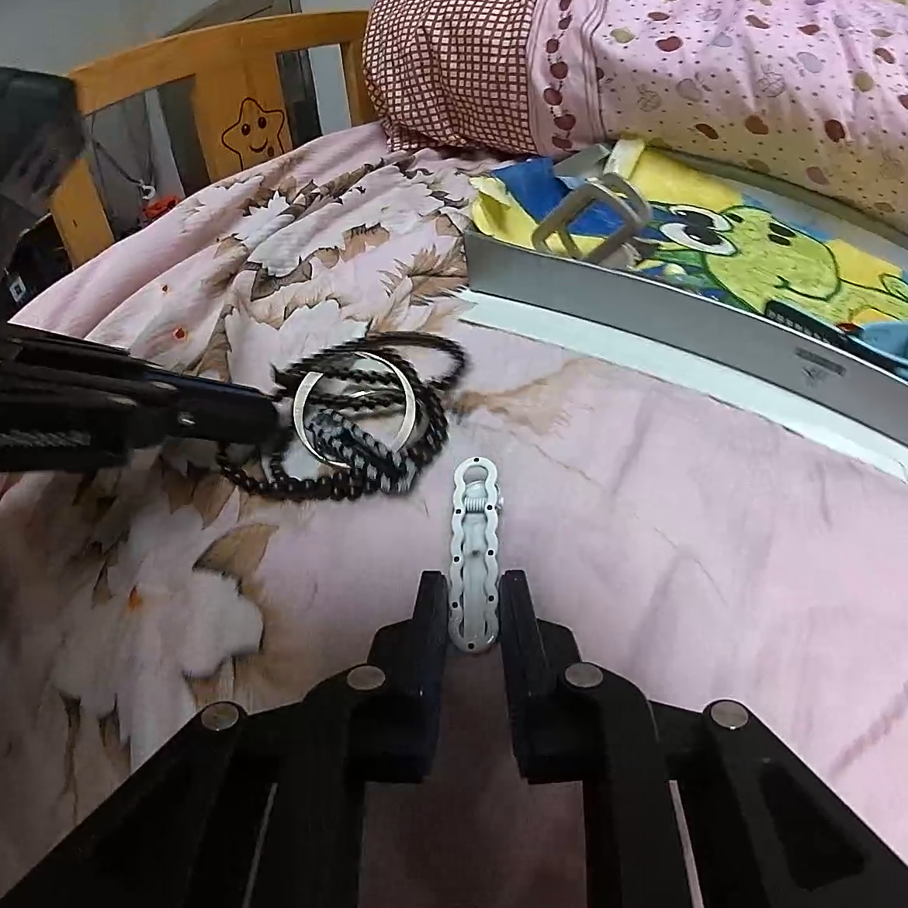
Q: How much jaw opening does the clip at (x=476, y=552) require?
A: 1.4 centimetres.
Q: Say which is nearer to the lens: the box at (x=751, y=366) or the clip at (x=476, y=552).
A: The clip.
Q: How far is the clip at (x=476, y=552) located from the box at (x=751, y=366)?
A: 14.8 centimetres.
